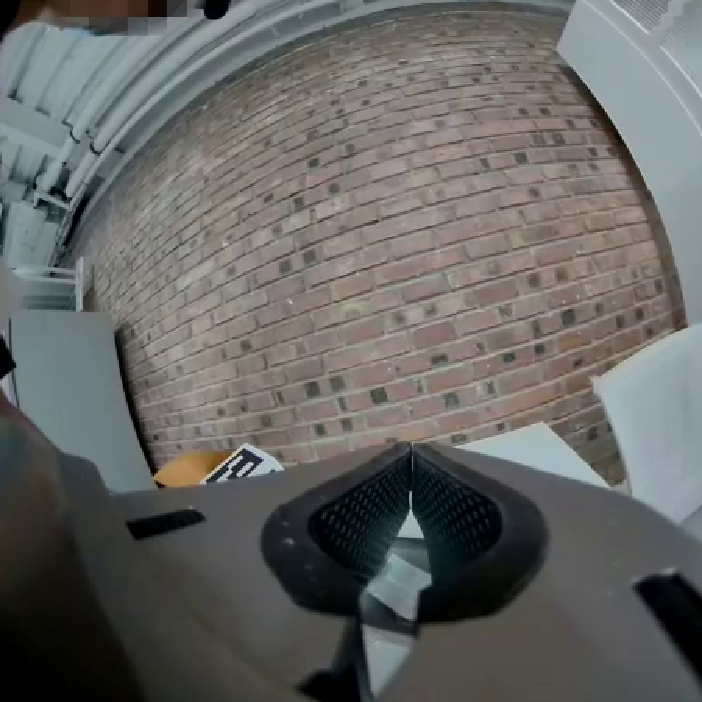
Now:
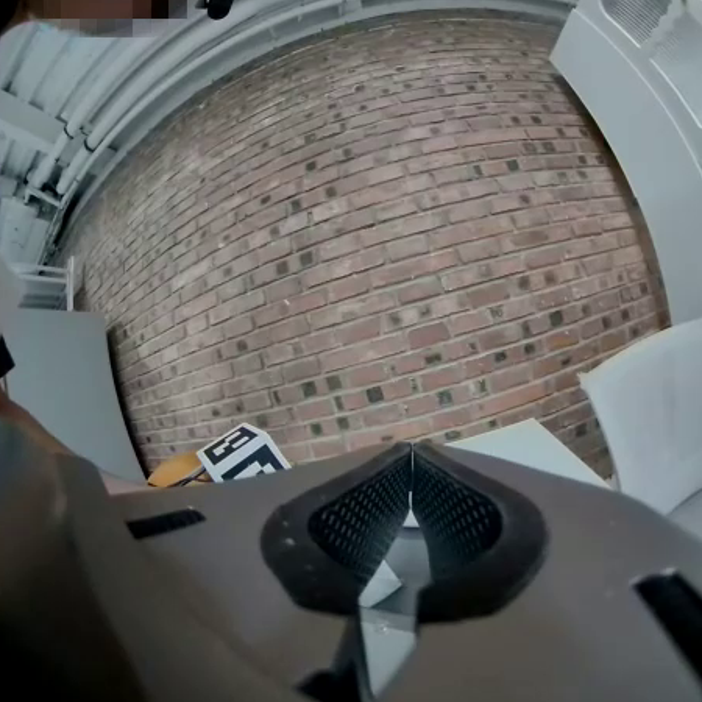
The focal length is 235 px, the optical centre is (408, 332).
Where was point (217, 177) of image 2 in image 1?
[221, 176]
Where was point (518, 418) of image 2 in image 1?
[527, 422]
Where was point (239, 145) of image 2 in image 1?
[242, 144]
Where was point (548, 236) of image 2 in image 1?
[558, 231]
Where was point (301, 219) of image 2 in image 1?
[304, 216]
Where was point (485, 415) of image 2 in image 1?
[493, 418]
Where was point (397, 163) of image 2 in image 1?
[401, 157]
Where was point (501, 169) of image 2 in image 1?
[509, 161]
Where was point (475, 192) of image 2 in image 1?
[481, 186]
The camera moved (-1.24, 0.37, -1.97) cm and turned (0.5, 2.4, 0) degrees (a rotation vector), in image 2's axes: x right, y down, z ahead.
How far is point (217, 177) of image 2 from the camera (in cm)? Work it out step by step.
In image 1: (221, 176)
Lens distortion: too large to triangulate
Estimated depth ≈ 62.5 cm
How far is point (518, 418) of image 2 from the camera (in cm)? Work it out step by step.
In image 1: (527, 422)
Lens distortion: too large to triangulate
Estimated depth ≈ 60.6 cm
